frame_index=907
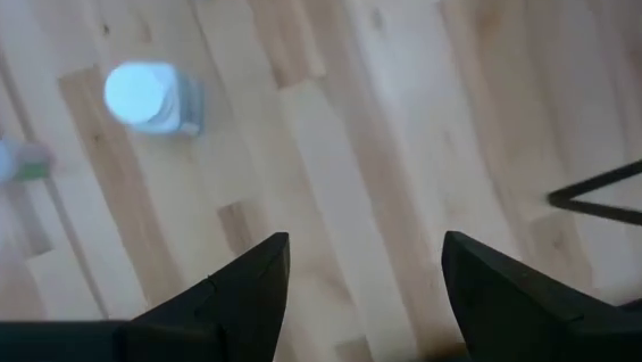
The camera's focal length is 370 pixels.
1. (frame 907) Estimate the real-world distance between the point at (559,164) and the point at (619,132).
6.3 centimeters
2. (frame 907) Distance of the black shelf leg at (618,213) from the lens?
33.0 centimeters
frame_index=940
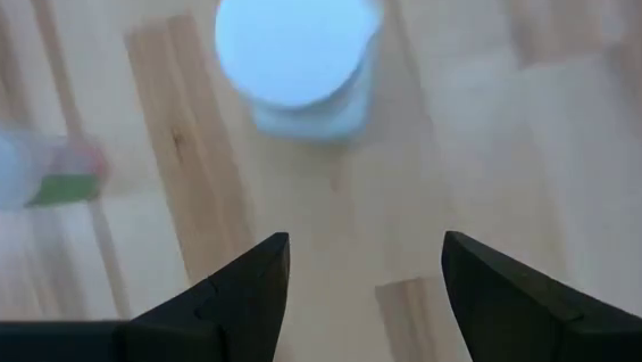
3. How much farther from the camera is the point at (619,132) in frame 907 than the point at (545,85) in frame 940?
16.6 centimeters
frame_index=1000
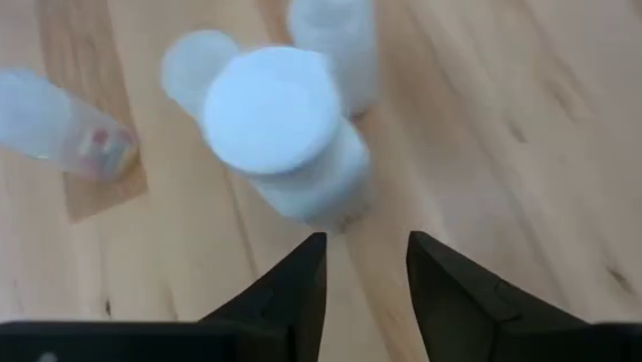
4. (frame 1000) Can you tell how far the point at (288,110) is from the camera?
9.7 centimeters
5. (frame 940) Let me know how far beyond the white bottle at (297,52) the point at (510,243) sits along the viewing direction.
7.1 centimeters
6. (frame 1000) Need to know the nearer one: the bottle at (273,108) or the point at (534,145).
The bottle at (273,108)
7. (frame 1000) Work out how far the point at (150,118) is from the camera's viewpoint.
20.5 centimeters
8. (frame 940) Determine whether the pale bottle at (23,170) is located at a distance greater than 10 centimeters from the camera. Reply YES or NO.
YES
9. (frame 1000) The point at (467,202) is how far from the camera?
16.3 centimeters
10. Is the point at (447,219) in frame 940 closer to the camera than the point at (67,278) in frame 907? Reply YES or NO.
YES
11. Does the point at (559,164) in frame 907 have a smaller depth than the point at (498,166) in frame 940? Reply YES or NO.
NO
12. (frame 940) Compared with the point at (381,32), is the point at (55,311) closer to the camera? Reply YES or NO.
NO
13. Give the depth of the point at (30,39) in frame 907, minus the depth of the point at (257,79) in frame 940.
22.8 centimeters
